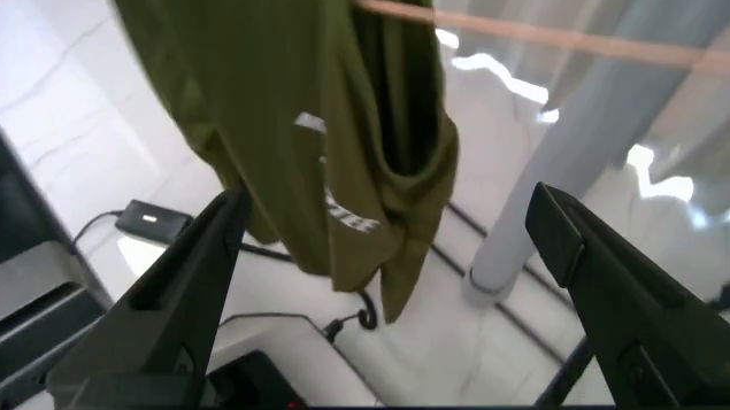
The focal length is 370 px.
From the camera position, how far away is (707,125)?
100.1 centimetres

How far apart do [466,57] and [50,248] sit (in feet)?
4.94

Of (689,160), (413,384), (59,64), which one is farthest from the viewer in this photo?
(59,64)

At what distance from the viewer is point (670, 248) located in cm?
108.1

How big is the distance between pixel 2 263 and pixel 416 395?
0.84 m

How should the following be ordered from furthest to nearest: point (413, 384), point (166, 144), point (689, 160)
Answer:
point (166, 144) → point (689, 160) → point (413, 384)

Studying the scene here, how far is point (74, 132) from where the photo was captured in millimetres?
1316

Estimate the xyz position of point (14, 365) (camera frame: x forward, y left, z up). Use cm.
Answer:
(28.3, 27.3, -12.5)

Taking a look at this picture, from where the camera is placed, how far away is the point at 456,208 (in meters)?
1.16

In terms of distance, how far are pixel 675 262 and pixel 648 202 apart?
0.20 meters

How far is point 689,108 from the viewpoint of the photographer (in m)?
1.05

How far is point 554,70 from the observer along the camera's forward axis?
1277mm

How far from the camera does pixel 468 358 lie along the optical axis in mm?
935

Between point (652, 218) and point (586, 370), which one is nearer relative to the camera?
point (586, 370)

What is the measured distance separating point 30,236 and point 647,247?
1366mm

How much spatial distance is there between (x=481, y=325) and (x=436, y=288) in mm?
148

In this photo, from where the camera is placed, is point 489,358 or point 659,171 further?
point 659,171

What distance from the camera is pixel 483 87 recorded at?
1449mm

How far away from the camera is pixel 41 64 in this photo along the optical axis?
1491 mm

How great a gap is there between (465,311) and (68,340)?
0.88 m

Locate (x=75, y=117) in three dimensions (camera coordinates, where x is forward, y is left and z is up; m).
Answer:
(1.350, 1.074, 0.324)

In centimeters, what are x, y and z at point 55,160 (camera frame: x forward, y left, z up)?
(125.3, 106.5, 15.5)

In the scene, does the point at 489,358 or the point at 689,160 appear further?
the point at 689,160
